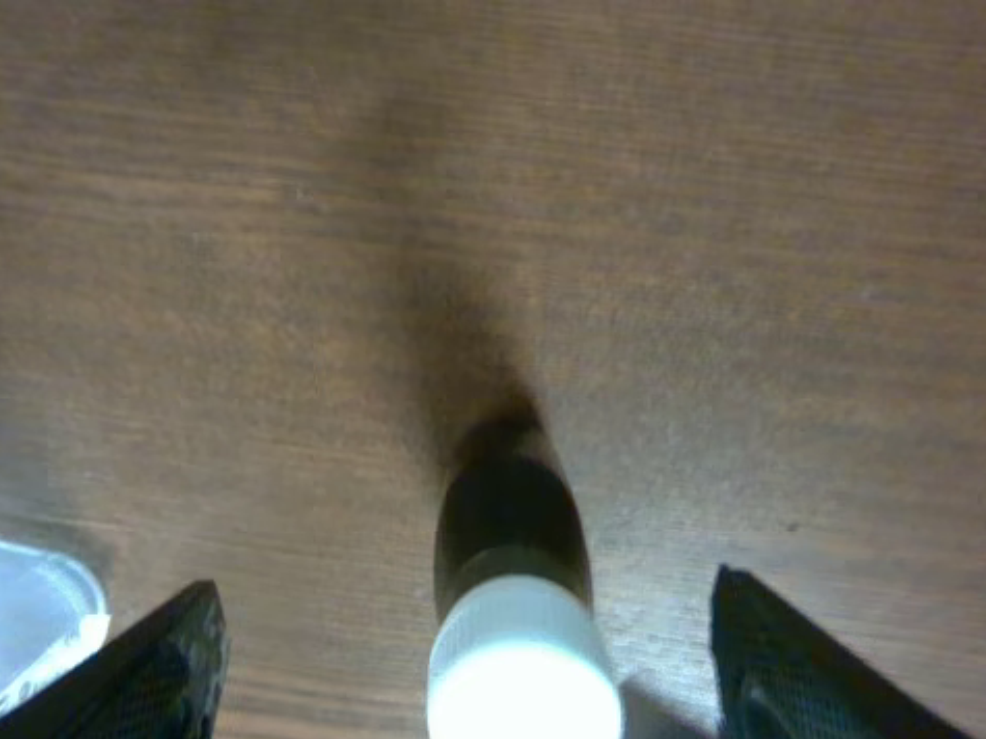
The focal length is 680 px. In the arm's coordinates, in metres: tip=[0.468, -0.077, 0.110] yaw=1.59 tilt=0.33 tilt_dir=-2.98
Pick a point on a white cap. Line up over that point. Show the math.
White cap: at (522, 692)
Spot straight below the gripper: (452, 504)
Offset right in the image ≈ 0.013 m
Offset up in the image ≈ -0.015 m
Image right, in the arm's axes = (cos(yaw), sin(yaw)) = (cos(1.59), sin(1.59)) = (-0.019, 1.000)
Image up, in the arm's axes = (-sin(yaw), cos(yaw)) = (-1.000, -0.019)
Move = offset right × image right + offset up × image up = 0.013 × (-0.019, 1.000) + (-0.015) × (-1.000, -0.019) = (0.015, 0.013) m
Target = tip + move = (0.468, -0.077) + (0.015, 0.013) = (0.483, -0.064) m
Distance to move = √(0.015² + 0.013²) = 0.01985 m
Lined up to begin with (within 0.02 m)? 0.01985 < 0.02, so yes
